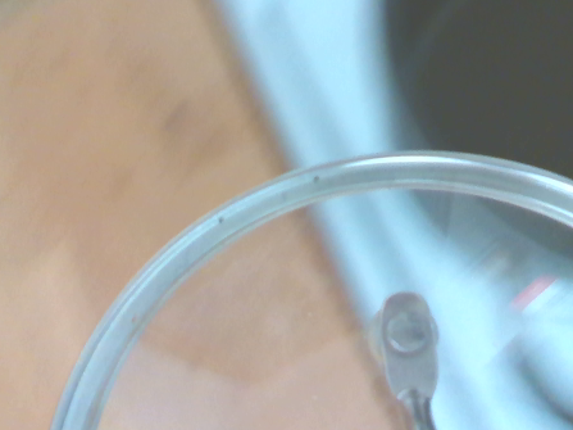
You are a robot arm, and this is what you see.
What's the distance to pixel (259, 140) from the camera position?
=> Around 34.0cm.
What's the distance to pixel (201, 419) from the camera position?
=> Around 32.4cm.
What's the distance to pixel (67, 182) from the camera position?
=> Around 34.2cm.
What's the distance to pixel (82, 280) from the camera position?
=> Around 33.6cm.
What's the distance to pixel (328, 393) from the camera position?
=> Around 32.3cm.
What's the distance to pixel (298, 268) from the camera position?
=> Around 33.2cm.
